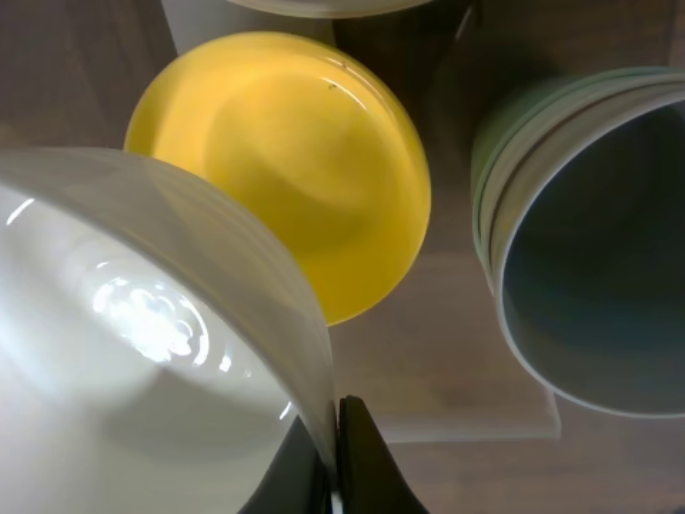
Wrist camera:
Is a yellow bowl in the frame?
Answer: Yes.
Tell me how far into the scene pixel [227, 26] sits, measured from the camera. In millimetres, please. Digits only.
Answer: 205
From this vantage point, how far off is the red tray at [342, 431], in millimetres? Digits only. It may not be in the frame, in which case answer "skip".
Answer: skip
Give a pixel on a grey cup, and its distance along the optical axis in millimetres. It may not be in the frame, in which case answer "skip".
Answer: [651, 257], 161 mm
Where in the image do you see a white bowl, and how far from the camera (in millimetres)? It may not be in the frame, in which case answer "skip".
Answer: [67, 329], 131 mm
